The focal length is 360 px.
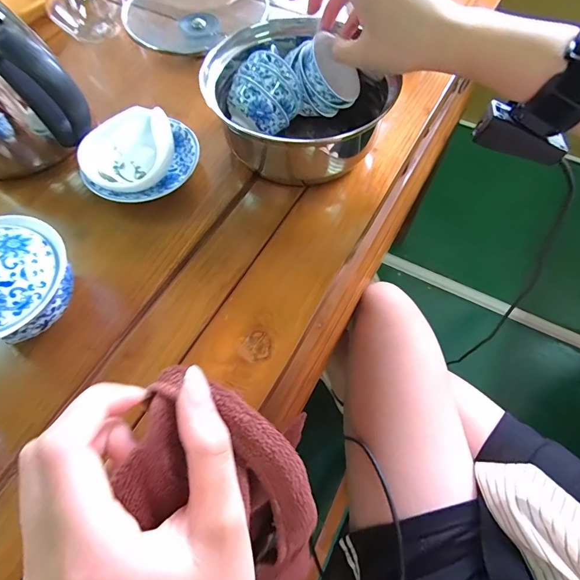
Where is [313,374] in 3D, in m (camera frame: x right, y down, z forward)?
(0.027, 0.097, 0.411)

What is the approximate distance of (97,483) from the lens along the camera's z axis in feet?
0.399

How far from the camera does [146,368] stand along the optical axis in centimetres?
25.0

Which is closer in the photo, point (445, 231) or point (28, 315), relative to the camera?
point (28, 315)

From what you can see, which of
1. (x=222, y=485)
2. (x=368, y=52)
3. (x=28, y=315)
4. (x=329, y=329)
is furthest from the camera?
(x=329, y=329)

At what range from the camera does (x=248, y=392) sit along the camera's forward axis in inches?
9.65

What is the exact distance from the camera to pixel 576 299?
122.9 centimetres

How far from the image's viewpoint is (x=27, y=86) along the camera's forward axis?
0.281m

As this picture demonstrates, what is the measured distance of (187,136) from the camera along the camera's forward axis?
1.096 feet

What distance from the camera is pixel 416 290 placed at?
123.5cm

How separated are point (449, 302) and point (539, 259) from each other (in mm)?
337

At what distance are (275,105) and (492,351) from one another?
3.855 ft

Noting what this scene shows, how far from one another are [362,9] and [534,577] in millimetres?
488

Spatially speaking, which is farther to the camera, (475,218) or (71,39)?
(475,218)

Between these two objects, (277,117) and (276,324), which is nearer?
(276,324)

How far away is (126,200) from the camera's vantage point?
0.304 m

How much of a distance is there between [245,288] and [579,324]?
1464 millimetres

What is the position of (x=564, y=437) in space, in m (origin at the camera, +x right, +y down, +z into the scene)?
(0.846, 0.454, 1.092)

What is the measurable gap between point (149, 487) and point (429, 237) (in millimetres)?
1263

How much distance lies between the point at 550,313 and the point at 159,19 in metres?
1.473

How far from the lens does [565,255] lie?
3.787 ft

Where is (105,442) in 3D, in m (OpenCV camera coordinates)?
(-0.074, 0.061, 0.146)

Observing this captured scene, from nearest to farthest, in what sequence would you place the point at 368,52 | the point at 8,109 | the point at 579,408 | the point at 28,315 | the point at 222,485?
1. the point at 222,485
2. the point at 28,315
3. the point at 368,52
4. the point at 8,109
5. the point at 579,408
